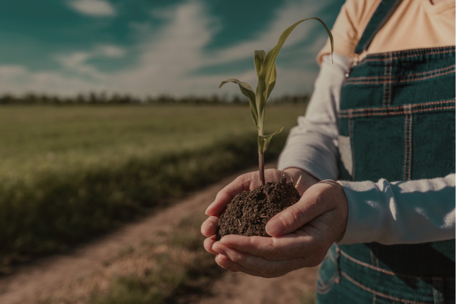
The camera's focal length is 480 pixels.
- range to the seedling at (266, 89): 533 millimetres
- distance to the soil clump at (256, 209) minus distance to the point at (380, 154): -88 millimetres
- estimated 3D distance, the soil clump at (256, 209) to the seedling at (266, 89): 138 millimetres
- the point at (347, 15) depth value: 692 millimetres
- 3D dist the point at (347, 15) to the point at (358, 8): 22 millimetres
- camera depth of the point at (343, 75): 697 millimetres
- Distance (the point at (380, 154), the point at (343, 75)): 134 millimetres
